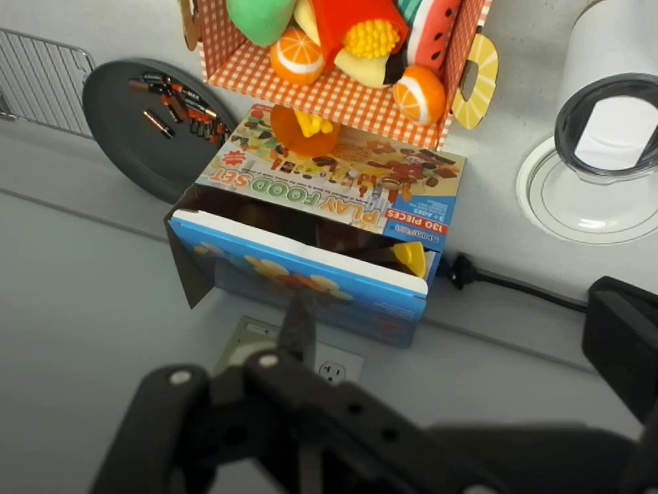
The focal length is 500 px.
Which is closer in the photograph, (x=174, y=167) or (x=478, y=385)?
(x=478, y=385)

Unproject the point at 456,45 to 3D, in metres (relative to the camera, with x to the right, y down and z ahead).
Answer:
(0.119, -0.187, 0.463)

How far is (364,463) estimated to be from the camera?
8.0 centimetres

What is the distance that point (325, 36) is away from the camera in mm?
468

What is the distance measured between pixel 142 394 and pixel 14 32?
0.833 metres

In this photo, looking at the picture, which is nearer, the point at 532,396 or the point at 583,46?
the point at 583,46

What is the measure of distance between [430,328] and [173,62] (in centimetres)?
50.8

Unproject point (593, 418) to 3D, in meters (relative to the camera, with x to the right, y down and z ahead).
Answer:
(0.349, 0.226, 0.648)

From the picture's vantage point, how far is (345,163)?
0.601 metres

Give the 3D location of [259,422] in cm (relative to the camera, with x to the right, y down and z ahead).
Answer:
(-1.6, 4.0, 11.6)

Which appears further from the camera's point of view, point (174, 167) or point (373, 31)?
point (174, 167)

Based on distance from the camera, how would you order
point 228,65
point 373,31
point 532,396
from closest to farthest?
point 373,31
point 228,65
point 532,396

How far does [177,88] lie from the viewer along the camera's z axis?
68.4cm

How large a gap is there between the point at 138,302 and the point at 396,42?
51.8cm

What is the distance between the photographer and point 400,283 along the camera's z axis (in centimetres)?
50.0

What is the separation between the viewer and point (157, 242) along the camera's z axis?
2.654ft

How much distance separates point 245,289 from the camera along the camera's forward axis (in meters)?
0.690

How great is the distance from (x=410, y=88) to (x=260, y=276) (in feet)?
0.933

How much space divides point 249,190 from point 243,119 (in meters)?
0.134

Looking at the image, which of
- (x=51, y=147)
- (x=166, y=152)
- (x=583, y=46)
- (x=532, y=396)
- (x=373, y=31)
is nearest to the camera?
(x=583, y=46)

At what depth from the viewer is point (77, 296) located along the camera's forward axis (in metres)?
0.750

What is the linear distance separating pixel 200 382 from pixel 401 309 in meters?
0.445

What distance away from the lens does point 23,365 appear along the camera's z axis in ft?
2.255
